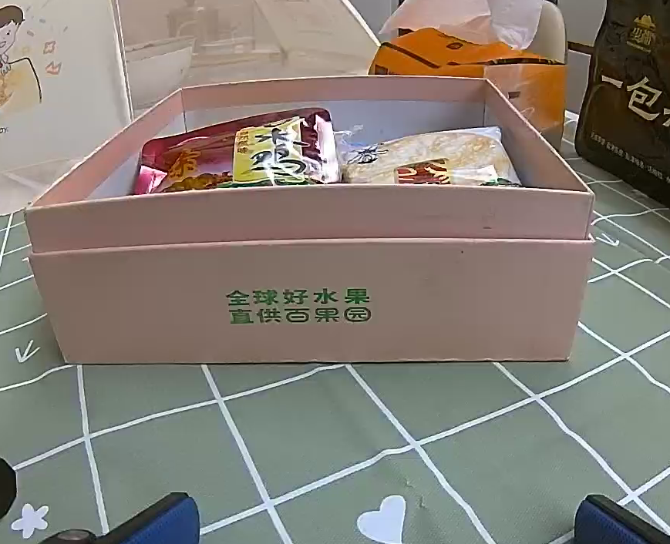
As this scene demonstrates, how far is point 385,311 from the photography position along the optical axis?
19.4cm

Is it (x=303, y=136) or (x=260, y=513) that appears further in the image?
(x=303, y=136)

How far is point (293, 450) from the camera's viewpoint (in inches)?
6.67

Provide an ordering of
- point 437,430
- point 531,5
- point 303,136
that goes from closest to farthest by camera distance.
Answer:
point 437,430 < point 303,136 < point 531,5

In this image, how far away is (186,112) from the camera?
1.150ft

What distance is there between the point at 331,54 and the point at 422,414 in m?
0.554

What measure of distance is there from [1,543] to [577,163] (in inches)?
16.58

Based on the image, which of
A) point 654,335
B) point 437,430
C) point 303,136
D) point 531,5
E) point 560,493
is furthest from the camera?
point 531,5

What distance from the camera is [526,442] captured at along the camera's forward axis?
0.545 ft

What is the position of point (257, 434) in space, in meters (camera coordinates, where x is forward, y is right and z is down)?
(0.176, -0.025, 0.051)

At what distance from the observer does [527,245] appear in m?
0.179

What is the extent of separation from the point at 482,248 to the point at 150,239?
109 mm

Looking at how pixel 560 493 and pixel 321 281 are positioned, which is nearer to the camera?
pixel 560 493

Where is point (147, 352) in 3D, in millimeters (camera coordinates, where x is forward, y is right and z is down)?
(209, -71, 29)

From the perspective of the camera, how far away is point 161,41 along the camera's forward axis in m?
0.651

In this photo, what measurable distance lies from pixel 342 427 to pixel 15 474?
109 millimetres

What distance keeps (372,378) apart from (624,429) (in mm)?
89

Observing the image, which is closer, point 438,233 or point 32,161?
point 438,233

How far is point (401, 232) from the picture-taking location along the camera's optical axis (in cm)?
18.1

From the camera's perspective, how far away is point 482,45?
413 millimetres

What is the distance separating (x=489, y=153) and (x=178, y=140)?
14.8cm

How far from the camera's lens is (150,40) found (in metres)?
0.648

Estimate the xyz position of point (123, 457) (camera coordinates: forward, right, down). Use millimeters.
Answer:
(170, -69, 57)
